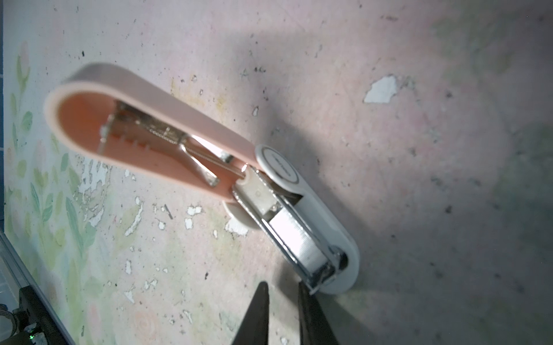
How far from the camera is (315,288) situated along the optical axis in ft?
0.260

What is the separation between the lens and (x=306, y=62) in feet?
0.297

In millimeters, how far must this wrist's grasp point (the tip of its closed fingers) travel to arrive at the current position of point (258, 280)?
18

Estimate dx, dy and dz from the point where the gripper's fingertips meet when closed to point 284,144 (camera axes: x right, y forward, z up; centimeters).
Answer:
(0.3, 0.3, 6.7)

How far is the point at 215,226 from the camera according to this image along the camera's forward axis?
0.121 metres

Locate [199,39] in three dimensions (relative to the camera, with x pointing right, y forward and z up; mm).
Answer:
(-51, 120, 81)

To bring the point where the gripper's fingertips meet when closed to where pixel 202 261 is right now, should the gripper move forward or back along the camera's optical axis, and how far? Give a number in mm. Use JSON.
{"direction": "forward", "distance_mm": 33}

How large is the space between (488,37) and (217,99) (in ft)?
0.384

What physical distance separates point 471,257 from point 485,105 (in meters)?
0.049

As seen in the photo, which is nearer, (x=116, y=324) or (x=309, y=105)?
(x=309, y=105)

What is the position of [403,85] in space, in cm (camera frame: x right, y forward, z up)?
(4.7, 7.4, 3.4)

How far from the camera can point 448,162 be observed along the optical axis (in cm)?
7.0

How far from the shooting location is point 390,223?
0.079 m

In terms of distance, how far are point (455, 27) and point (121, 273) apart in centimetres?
26.5

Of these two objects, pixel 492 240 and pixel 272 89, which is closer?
pixel 492 240

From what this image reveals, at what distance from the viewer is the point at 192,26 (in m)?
0.122

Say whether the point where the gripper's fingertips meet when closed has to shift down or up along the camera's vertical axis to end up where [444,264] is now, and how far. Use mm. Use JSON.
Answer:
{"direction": "up", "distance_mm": 22}

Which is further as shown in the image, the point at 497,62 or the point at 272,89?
the point at 272,89

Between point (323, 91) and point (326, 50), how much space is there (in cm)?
1.7

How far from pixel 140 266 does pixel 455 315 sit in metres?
0.203

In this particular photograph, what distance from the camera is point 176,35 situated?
12.9cm

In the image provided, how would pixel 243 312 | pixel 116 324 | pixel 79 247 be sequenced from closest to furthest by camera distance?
pixel 243 312 → pixel 116 324 → pixel 79 247

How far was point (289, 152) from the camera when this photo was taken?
96 millimetres

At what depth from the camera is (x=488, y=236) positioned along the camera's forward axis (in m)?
0.066

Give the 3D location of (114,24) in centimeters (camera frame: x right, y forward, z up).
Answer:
(-13.7, 16.0, 12.1)

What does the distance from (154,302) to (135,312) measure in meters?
0.033

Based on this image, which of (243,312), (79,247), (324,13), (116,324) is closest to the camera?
(324,13)
